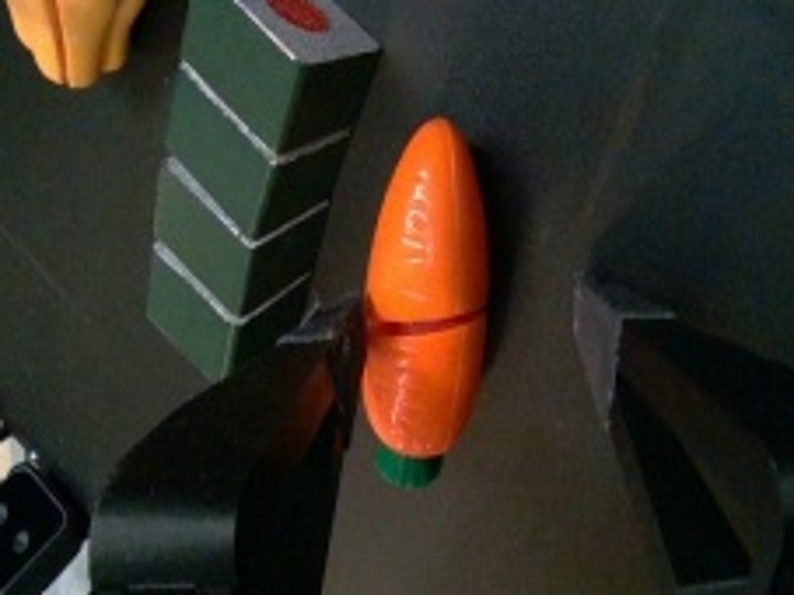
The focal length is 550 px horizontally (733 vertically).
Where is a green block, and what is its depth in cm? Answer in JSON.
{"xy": [243, 274], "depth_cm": 15.7}
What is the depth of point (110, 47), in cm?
19.2
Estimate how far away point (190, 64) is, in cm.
14.4
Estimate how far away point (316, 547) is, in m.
0.11
